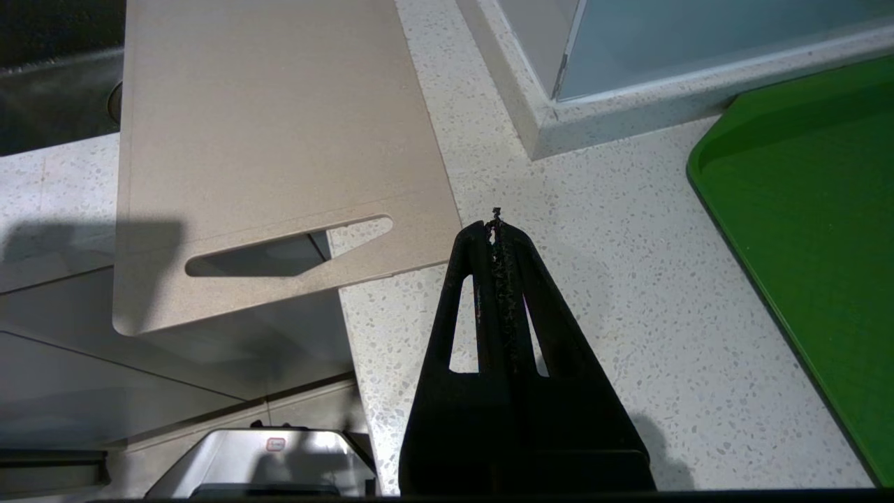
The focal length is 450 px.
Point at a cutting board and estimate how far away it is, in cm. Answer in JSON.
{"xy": [281, 145], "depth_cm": 33.7}
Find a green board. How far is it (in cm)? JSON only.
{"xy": [790, 168], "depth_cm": 34.9}
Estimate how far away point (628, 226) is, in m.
0.331
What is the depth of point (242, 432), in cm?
81.4
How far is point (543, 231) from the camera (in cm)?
33.0
